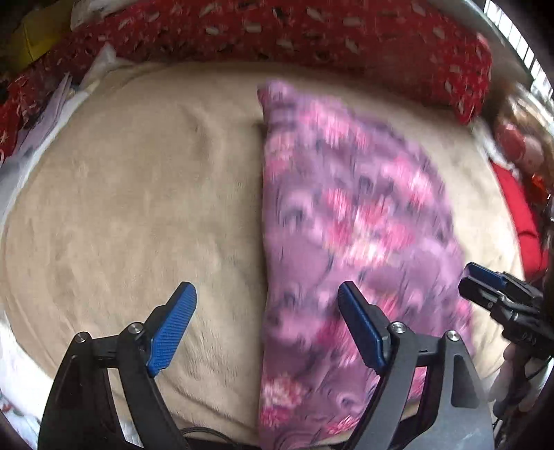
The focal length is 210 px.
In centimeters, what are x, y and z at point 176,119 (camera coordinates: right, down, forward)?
(-11.3, -13.3, 22.0)

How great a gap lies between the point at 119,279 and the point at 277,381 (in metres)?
0.144

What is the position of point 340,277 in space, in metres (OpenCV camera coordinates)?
(0.043, 0.029, 0.122)

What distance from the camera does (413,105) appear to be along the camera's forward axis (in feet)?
1.135

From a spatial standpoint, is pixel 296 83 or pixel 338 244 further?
pixel 296 83

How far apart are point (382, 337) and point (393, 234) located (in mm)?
96

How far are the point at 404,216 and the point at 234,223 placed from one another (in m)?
0.134

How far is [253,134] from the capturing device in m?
0.209

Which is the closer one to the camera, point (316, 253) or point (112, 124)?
point (316, 253)

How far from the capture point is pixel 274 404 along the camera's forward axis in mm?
94

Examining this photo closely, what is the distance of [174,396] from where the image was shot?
105 mm

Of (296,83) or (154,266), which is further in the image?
(296,83)

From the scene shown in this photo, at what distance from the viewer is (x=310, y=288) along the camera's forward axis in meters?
0.116

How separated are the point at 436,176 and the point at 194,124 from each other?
276mm

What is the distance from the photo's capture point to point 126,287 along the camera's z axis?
14.2cm

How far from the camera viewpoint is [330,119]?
0.177 m

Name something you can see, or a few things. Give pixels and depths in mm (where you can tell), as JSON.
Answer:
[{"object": "long red patterned pillow", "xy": [312, 35]}, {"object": "beige blanket", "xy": [139, 208], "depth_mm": 171}]

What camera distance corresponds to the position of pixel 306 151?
15.5 cm
